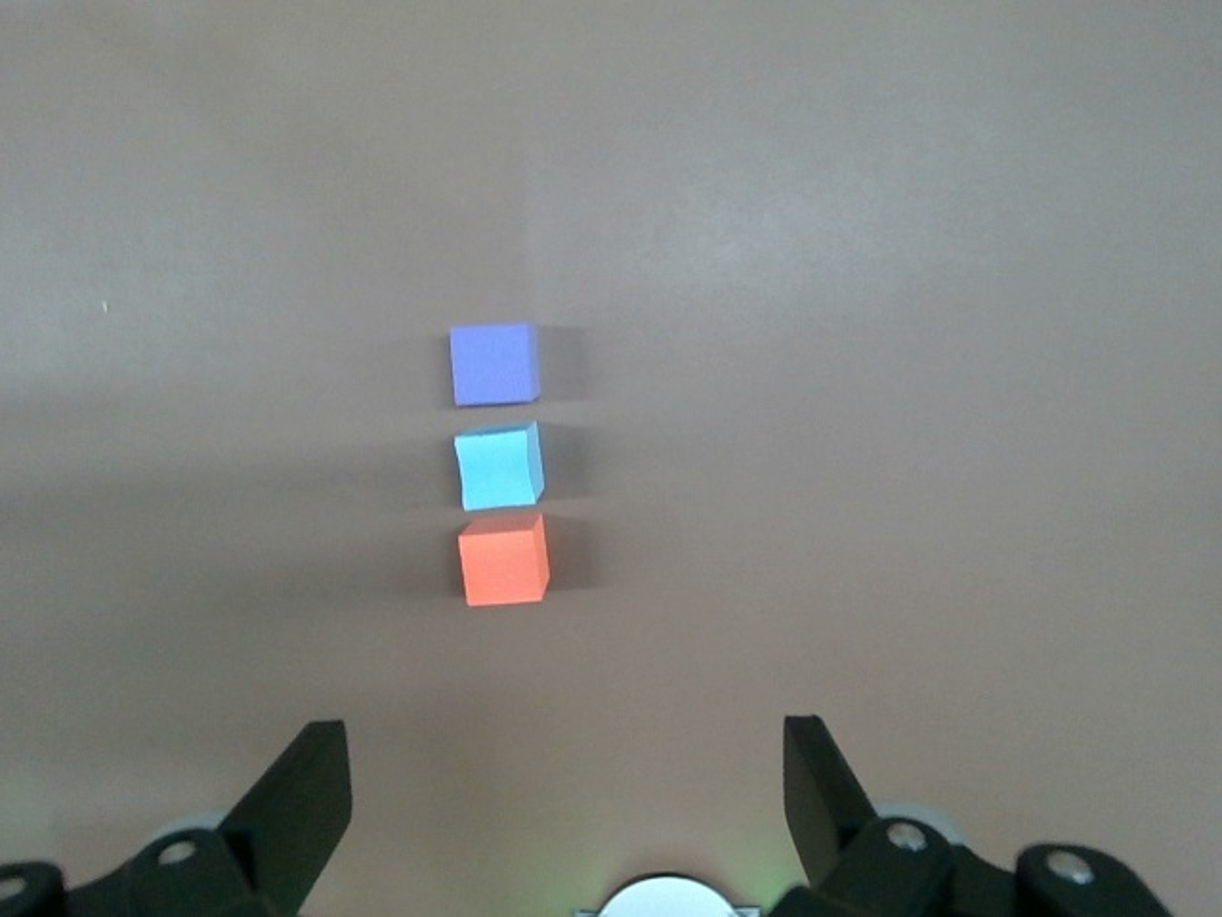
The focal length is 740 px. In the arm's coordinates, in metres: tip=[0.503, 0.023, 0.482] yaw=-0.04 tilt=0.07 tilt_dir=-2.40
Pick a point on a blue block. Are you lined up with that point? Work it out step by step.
Blue block: pixel (493, 358)
Spot straight below the gripper: (627, 436)
Error right in the picture ≈ -0.100 m
Error up in the picture ≈ 0.071 m
Picture right, in the arm's axes = (cos(yaw), sin(yaw)) = (cos(-0.04), sin(-0.04)) = (0.999, -0.040)
Picture up, in the arm's axes = (-sin(yaw), cos(yaw)) = (0.040, 0.999)
Move = error right × picture right + error up × picture up = -0.100 × (0.999, -0.040) + 0.071 × (0.040, 0.999) = (-0.097, 0.075) m
Target = tip + move = (0.503, 0.023) + (-0.097, 0.075) = (0.406, 0.098) m
Distance to move = √((-0.097)² + 0.075²) = 0.123 m
Lined up (within 0.02 m)? 0.123 ≥ 0.02, so no
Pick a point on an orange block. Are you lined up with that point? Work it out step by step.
Orange block: pixel (503, 549)
Spot straight below the gripper: (627, 436)
Error right in the picture ≈ -0.100 m
Error up in the picture ≈ -0.083 m
Picture right, in the arm's axes = (cos(yaw), sin(yaw)) = (cos(-0.04), sin(-0.04)) = (0.999, -0.040)
Picture up, in the arm's axes = (-sin(yaw), cos(yaw)) = (0.040, 0.999)
Move = error right × picture right + error up × picture up = -0.100 × (0.999, -0.040) + (-0.083) × (0.040, 0.999) = (-0.103, -0.079) m
Target = tip + move = (0.503, 0.023) + (-0.103, -0.079) = (0.400, -0.056) m
Distance to move = √((-0.103)² + (-0.079)²) = 0.130 m
Lined up (within 0.02 m)? 0.130 ≥ 0.02, so no
